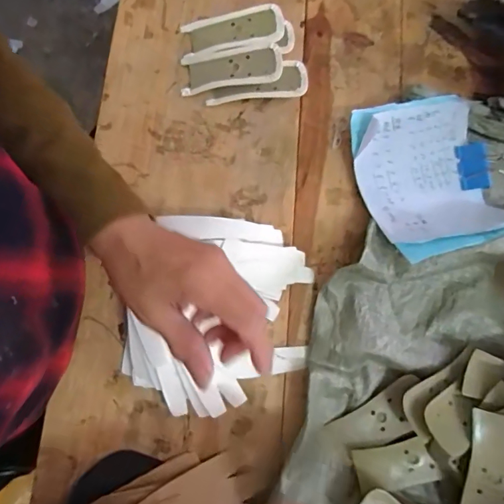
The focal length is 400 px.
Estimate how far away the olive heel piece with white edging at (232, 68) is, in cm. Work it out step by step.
Edges: (188, 78), (283, 62)
Actual span ≈ 11.1 cm
Span in the image = √((283 − 188)² + (78 − 62)²) = 96 px
Depth = focal length × actual span / span in the image = 400 × 11.1 / 96 = 46.2 cm
